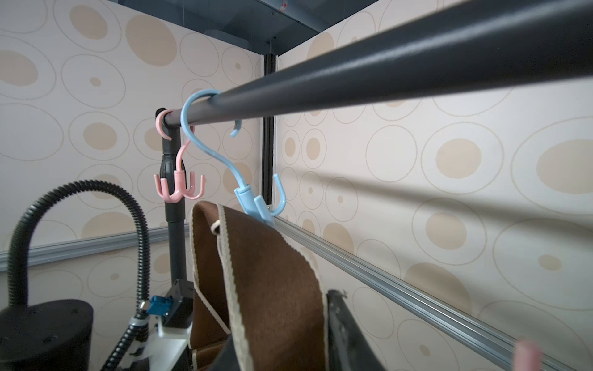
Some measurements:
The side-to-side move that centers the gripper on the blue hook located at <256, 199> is 27 mm to the left.
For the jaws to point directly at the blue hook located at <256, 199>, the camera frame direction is up.
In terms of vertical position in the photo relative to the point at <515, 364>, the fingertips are further up.
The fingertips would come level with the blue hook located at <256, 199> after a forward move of 57 mm.
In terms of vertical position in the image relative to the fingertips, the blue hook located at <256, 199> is further up.
